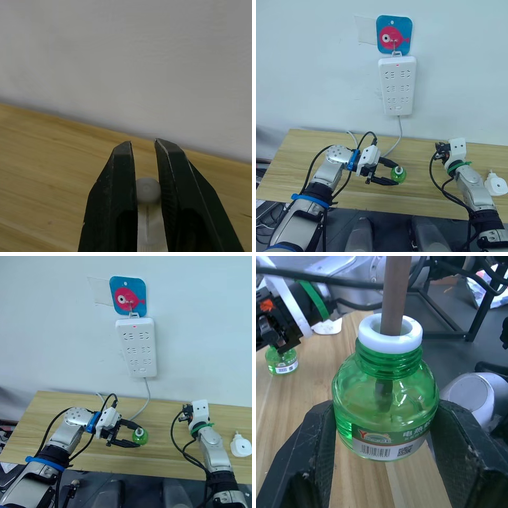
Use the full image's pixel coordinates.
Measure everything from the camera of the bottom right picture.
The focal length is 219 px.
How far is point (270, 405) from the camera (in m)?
0.263
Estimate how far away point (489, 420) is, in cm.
28.7
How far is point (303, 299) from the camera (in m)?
0.193
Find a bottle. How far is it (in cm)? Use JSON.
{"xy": [384, 404], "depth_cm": 7.6}
